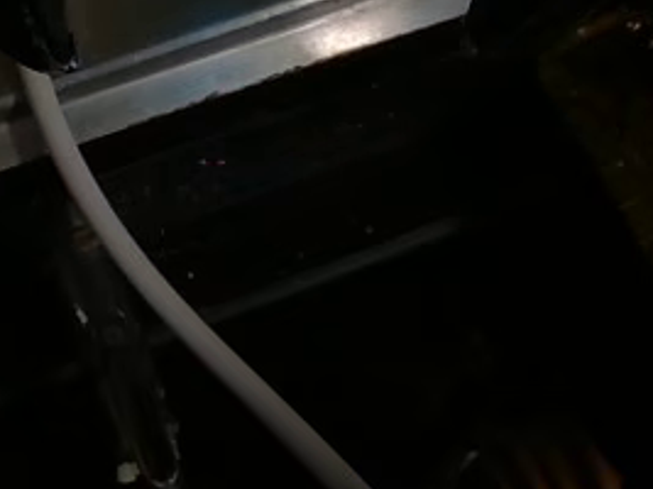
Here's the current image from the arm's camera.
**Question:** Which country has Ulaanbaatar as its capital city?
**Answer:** Mongolia

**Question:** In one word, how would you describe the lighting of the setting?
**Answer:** Dim

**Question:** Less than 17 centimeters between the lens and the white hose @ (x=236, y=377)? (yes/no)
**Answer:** no

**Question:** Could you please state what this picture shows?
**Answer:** The picture shows a pale, flexible tube or cable curving down past a shiny metallic edge into a very dark area.

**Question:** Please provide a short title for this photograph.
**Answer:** Pale Tube in a Dark Space

